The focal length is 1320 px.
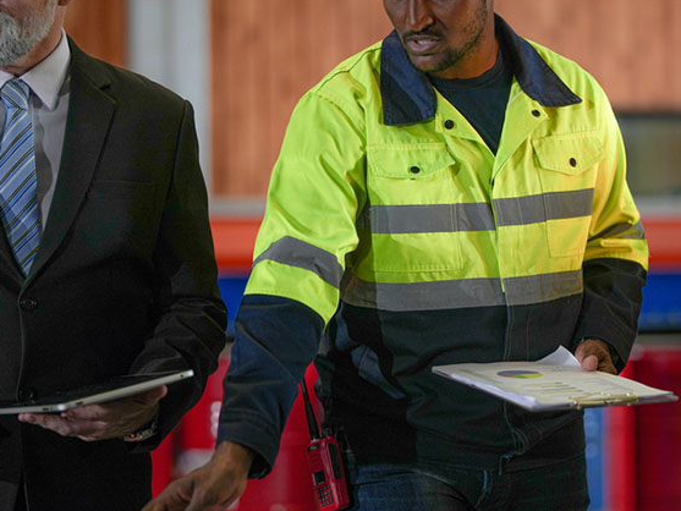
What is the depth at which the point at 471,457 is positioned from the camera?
1818 mm

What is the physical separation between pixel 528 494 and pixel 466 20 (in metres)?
0.68

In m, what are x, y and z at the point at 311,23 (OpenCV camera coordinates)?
(-0.17, -1.33, 7.55)

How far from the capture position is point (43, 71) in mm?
2038

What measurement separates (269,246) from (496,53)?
514 millimetres

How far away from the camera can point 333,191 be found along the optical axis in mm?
1777

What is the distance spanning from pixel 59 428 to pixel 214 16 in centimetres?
582

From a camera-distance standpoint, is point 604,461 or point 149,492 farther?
point 604,461

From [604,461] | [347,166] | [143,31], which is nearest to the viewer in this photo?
[347,166]

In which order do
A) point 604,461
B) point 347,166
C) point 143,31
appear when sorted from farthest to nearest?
point 143,31
point 604,461
point 347,166

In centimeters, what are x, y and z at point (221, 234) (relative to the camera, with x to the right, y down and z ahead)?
(-29, -5, 327)

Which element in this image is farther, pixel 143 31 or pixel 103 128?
pixel 143 31

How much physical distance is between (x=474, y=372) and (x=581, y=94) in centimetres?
54

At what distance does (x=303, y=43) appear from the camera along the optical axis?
296 inches

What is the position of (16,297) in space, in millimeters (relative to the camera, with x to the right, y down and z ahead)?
(-454, 59, 1871)

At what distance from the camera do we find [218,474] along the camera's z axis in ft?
4.78

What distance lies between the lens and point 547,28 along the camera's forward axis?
7.89 metres

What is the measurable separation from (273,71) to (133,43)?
82 centimetres

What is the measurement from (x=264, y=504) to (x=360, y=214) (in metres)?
1.52

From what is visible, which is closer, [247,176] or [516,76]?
[516,76]

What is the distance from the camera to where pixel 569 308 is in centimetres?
192

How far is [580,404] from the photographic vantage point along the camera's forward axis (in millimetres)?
1480

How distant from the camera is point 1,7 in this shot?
2.00 m
